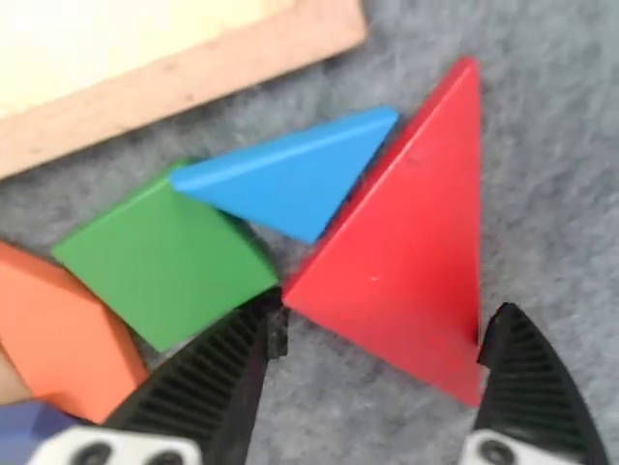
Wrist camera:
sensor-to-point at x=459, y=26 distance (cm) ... 9.3
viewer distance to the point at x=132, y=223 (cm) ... 9.4
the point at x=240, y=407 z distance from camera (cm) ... 9.0
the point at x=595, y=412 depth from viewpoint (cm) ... 15.2
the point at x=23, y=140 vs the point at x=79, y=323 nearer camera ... point at x=23, y=140
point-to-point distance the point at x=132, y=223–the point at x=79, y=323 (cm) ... 3.1
